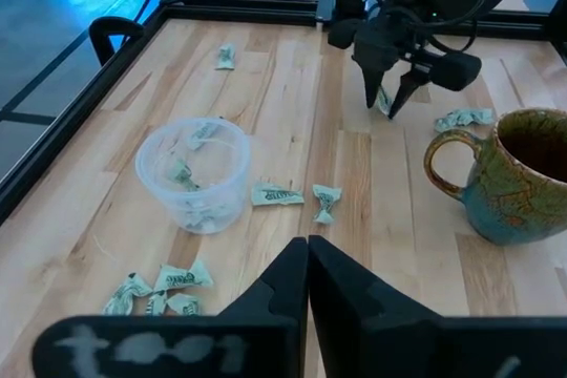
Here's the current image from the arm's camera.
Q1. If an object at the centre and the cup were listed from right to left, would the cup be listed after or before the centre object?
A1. after

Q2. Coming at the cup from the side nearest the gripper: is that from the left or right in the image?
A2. right

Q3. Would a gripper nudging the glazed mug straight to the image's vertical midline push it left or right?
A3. left

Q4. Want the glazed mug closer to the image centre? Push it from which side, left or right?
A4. right

